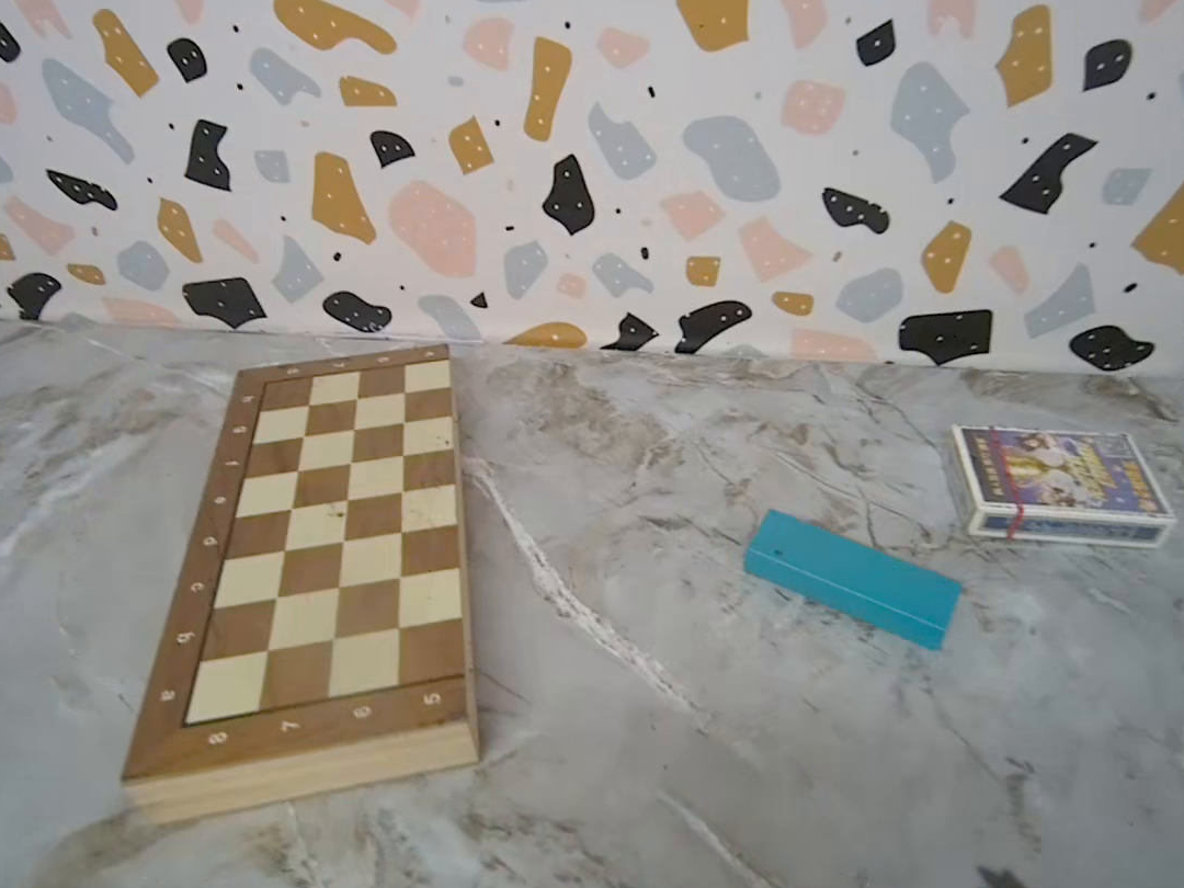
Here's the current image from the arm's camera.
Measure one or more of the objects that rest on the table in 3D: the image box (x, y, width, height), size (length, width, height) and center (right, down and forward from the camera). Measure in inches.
wooden chessboard box: [123, 346, 356, 474]; [8.9, 4.7, 1.3]; [-4.6, 1.8, 13.6] in
teal rectangular box: [745, 511, 216, 138]; [3.4, 1.1, 0.6]; [4.5, 2.4, 12.8] in

